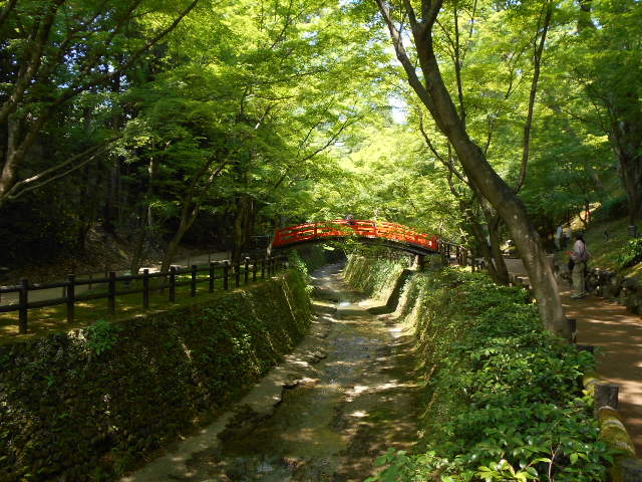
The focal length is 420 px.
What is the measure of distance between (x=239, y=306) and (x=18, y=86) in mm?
7257

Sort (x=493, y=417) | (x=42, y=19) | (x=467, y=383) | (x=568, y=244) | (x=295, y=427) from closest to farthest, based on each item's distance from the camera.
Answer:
(x=493, y=417) < (x=467, y=383) < (x=42, y=19) < (x=295, y=427) < (x=568, y=244)

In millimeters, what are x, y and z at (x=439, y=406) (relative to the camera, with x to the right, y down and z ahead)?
(2075, 2880, 7414)

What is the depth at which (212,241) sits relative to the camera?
30047 mm

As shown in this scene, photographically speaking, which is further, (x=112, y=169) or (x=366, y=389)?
(x=112, y=169)

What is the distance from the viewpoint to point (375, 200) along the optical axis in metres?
23.3

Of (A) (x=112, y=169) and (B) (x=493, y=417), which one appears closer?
(B) (x=493, y=417)

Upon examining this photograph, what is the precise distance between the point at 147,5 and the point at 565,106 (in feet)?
53.7

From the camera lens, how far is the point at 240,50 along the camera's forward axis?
11.9 meters

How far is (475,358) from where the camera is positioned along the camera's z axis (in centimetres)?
577

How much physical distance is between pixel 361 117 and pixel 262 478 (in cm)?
1426

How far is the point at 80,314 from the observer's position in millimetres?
8250

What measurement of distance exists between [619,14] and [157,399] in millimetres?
15197

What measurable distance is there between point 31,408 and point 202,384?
3.75 metres

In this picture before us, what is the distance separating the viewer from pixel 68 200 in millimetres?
16953

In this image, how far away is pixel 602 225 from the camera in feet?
75.0

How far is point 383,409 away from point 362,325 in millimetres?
10255

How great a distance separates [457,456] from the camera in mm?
3840

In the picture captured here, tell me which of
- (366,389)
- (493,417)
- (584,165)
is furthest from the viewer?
(584,165)

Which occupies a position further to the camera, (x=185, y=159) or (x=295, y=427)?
(x=185, y=159)

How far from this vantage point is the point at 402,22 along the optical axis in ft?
29.8

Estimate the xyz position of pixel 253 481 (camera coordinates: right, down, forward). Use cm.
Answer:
(-113, 401, 709)

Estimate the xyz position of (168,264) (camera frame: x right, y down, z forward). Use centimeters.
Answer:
(-471, 73, 1307)
